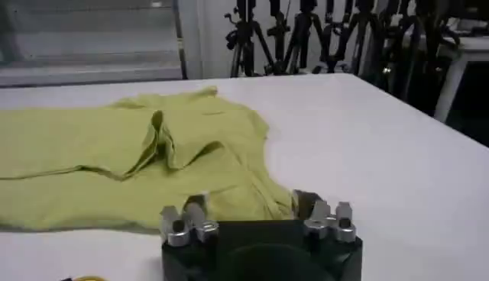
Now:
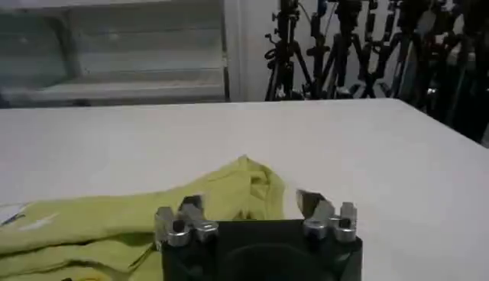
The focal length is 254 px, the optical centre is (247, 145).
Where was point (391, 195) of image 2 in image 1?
[332, 162]
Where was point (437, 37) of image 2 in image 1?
[393, 19]
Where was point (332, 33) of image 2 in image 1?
[293, 13]
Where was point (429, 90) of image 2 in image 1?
[385, 70]
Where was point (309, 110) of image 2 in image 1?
[262, 86]
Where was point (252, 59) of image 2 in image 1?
[214, 41]
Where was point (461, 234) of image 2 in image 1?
[394, 194]
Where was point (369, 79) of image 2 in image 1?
[330, 60]
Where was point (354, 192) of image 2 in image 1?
[295, 161]
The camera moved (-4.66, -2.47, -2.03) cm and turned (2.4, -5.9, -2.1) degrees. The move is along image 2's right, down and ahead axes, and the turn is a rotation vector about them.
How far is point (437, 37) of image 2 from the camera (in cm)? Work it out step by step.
Same point in image 1: (393, 19)
Lens distortion: small
Corrected for the turn = (393, 19) rotated by (-2.4, 5.9, 2.1) degrees = (431, 30)
Shift in y = 30 - 37 = -7 px, too small to triangulate
Estimated depth ~ 103.0 cm
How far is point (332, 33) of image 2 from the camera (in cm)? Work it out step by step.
Same point in image 1: (293, 13)
Lens distortion: small
Corrected for the turn = (293, 13) rotated by (-2.4, 5.9, 2.1) degrees = (324, 25)
Shift in x = 324 - 332 = -8 px, too small to triangulate
Estimated depth ~ 117.8 cm
